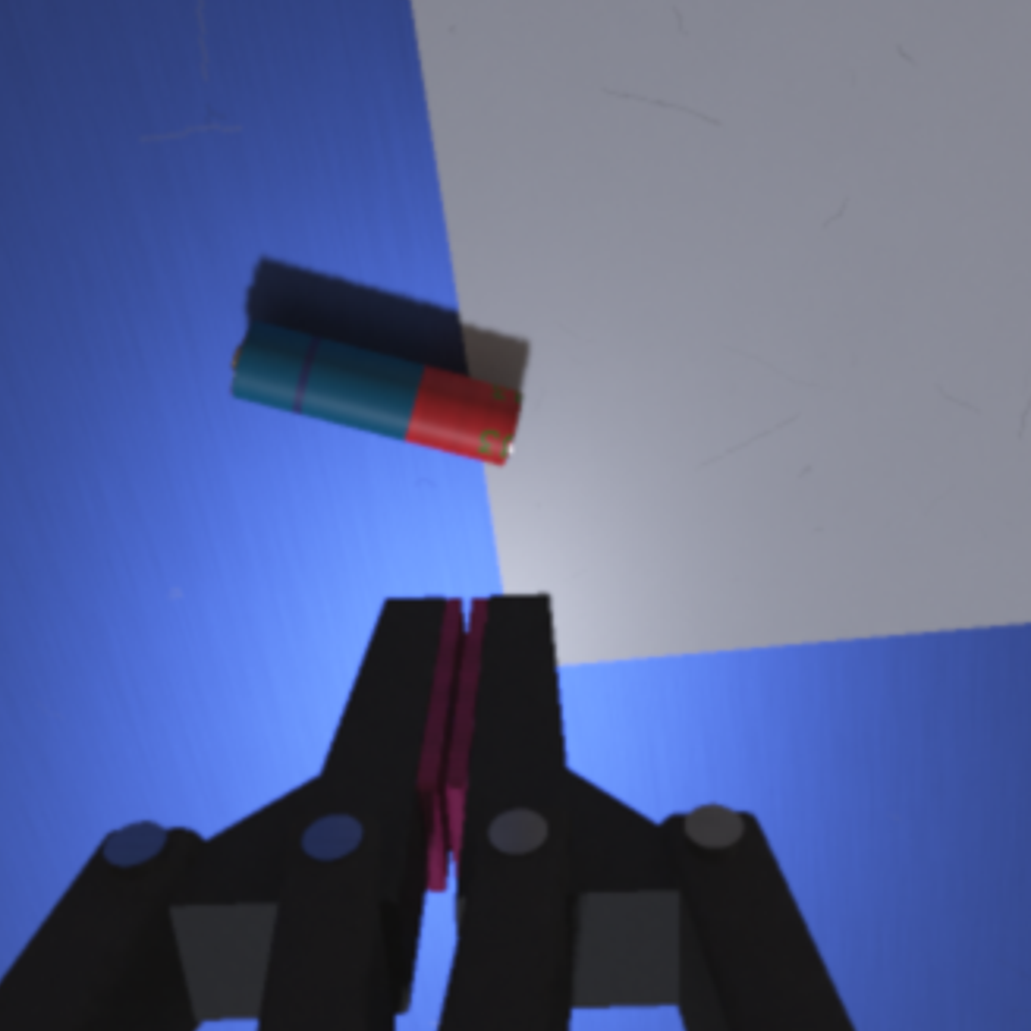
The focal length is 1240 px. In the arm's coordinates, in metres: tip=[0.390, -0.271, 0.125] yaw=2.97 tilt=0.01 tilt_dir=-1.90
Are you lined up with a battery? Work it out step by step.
Battery: pixel (375, 394)
Spot straight below the gripper: (514, 301)
Offset right in the picture ≈ -0.024 m
Offset up in the picture ≈ -0.011 m
Picture right, in the arm's axes = (cos(yaw), sin(yaw)) = (cos(2.97), sin(2.97)) = (-0.985, 0.171)
Picture up, in the arm's axes = (-sin(yaw), cos(yaw)) = (-0.171, -0.985)
Move = offset right × picture right + offset up × picture up = -0.024 × (-0.985, 0.171) + (-0.011) × (-0.171, -0.985) = (0.026, 0.007) m
Goal = tip + move = (0.390, -0.271) + (0.026, 0.007) = (0.416, -0.264) m
Length of the move = √(0.026² + 0.007²) = 0.027 m
Lined up (within 0.02 m)? 0.027 ≥ 0.02, so no
